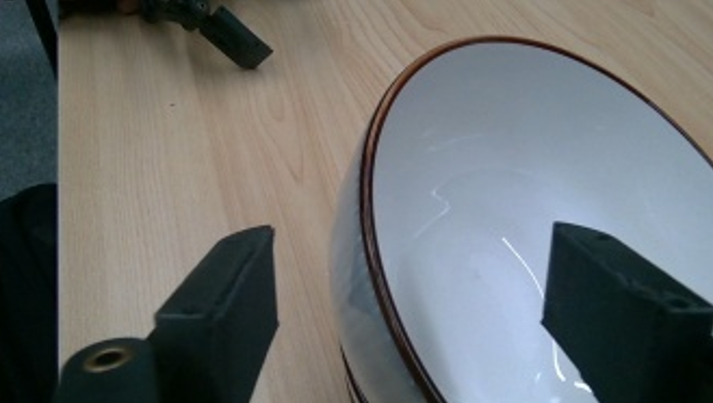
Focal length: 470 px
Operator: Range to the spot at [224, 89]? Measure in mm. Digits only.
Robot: 304
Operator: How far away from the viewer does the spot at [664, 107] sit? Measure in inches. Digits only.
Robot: 11.5
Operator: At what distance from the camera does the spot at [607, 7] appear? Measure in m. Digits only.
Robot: 0.355
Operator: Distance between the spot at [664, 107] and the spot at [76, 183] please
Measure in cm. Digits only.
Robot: 35.2
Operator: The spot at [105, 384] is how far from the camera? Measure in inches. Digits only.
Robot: 2.3
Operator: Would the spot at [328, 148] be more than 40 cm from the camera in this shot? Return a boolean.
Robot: False
